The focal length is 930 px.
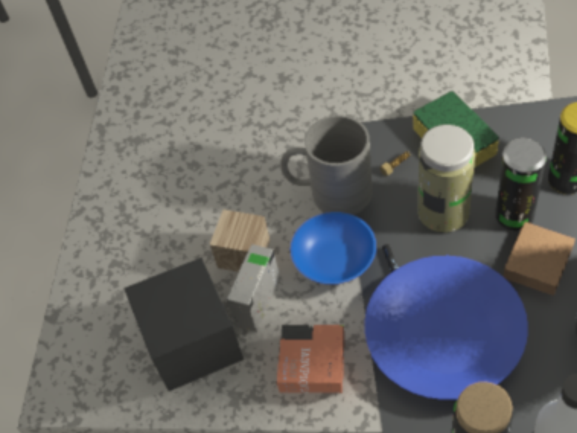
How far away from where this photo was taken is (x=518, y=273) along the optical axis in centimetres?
115.2

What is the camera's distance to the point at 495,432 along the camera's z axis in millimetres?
910

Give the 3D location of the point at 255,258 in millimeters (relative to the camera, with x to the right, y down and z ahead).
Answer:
(-41, 52, 1154)

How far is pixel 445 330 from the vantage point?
1138 mm

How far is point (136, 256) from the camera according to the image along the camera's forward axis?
1.261 meters

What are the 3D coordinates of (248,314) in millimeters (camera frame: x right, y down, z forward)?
(-48, 120, 1138)

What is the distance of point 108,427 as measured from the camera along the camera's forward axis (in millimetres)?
1120

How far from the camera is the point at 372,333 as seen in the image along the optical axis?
1128 millimetres

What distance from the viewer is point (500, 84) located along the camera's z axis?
4.498 feet

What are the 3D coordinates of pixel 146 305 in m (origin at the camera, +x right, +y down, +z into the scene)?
(-0.165, 0.106, 1.109)

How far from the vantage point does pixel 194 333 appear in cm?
108.0

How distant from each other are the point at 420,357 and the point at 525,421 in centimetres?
15.0

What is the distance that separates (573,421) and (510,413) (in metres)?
0.074

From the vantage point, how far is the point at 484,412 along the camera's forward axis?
0.919 m
